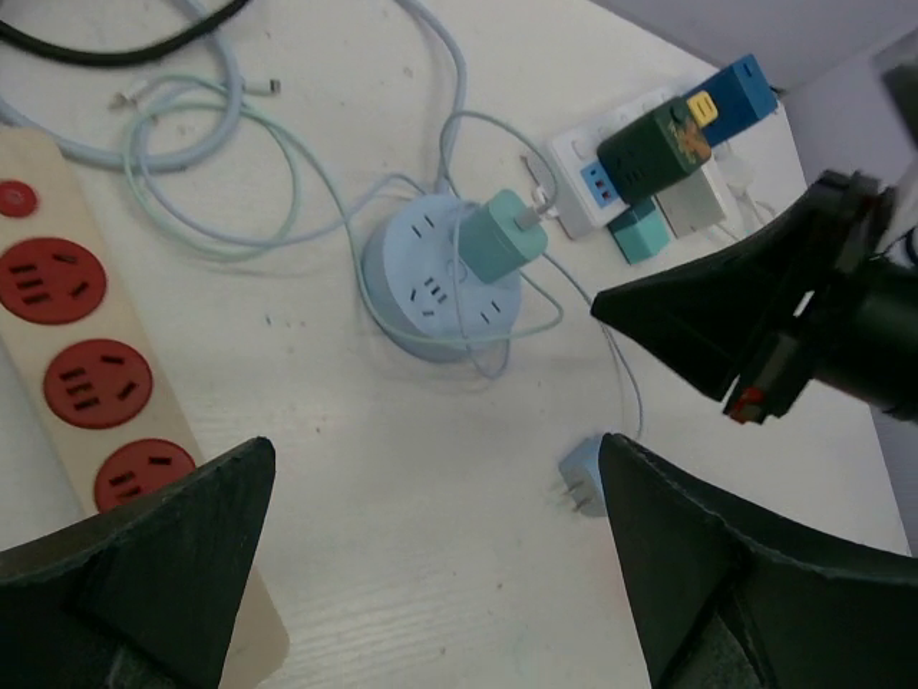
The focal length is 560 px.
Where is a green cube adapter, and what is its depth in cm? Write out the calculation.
Pixel: (661, 147)
Edge pixels: (610, 177), (698, 126)
Apparent size = sqrt((698 - 610)^2 + (177 - 126)^2) = 102 px
True size: about 7.4 cm
Depth = focal length * true size / apparent size = 560 * 7.4 / 102 = 40.6 cm
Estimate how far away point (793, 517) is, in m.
0.539
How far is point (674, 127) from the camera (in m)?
0.409
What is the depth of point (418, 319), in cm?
31.5
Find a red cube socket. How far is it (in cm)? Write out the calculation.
Pixel: (101, 379)
Edge pixels: (98, 339), (98, 428)
Apparent size = 428 - 339 = 89 px
True size: about 3.5 cm
Depth = focal length * true size / apparent size = 560 * 3.5 / 89 = 22.0 cm
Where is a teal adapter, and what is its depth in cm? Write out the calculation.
Pixel: (495, 247)
Edge pixels: (476, 210), (520, 266)
Apparent size = sqrt((520 - 476)^2 + (266 - 210)^2) = 71 px
True size: about 4.1 cm
Depth = focal length * true size / apparent size = 560 * 4.1 / 71 = 32.3 cm
